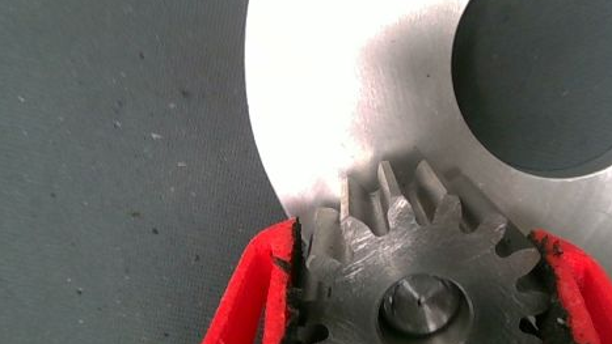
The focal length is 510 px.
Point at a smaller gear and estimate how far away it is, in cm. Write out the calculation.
Pixel: (420, 270)
Edge pixels: (319, 291), (547, 303)
Size in the image = √((547 - 319)² + (303 - 291)²) = 228 px
Physical size ≈ 3.6 cm
Distance = focal length × physical size / size in the image = 510 × 3.6 / 228 = 8.1 cm
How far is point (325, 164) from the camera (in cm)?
11.3
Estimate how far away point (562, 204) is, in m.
0.12
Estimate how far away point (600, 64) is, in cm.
11.9
